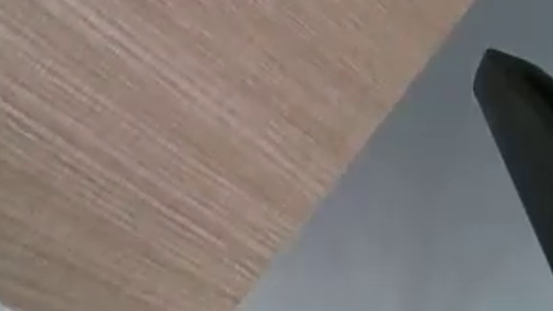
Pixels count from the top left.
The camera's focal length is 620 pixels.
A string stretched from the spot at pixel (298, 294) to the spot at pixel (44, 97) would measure 1.06 m.
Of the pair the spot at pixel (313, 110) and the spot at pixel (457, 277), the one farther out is the spot at pixel (457, 277).
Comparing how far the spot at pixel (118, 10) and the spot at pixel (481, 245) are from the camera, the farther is the spot at pixel (481, 245).
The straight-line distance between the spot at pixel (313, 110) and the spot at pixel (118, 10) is 0.10 m.
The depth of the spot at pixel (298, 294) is 1.25 m.
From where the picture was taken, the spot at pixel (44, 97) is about 0.24 m away.
